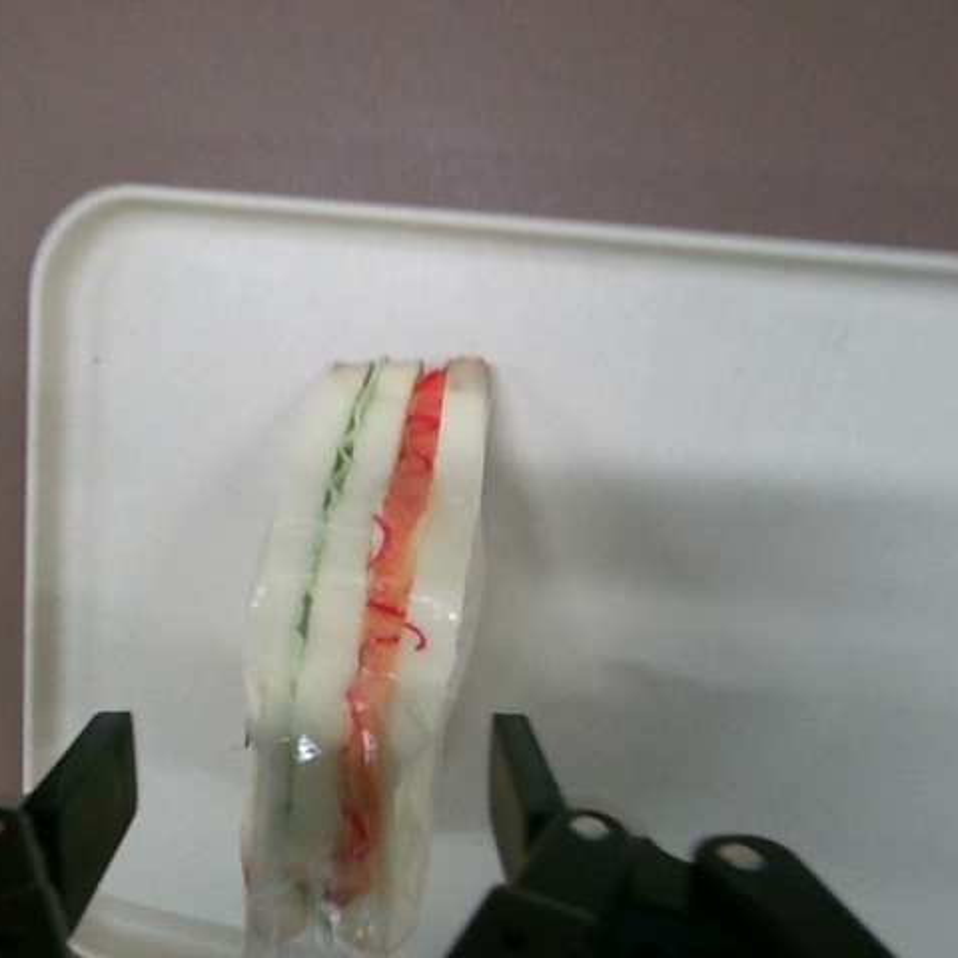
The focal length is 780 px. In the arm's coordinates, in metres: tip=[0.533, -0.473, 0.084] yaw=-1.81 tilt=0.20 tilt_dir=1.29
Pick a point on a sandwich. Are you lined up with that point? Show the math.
Sandwich: at (366, 657)
Spot straight below the gripper: (317, 737)
Error right in the picture ≈ 0.010 m
Error up in the picture ≈ 0.018 m
Picture right, in the arm's axes = (cos(yaw), sin(yaw)) = (cos(-1.81), sin(-1.81)) = (-0.237, -0.972)
Picture up, in the arm's axes = (-sin(yaw), cos(yaw)) = (0.972, -0.237)
Move = error right × picture right + error up × picture up = 0.010 × (-0.237, -0.972) + 0.018 × (0.972, -0.237) = (0.015, -0.014) m
Target = tip + move = (0.533, -0.473) + (0.015, -0.014) = (0.548, -0.487) m
Distance to move = √(0.015² + (-0.014)²) = 0.021 m
Lined up (within 0.02 m)? 0.021 ≥ 0.02, so no
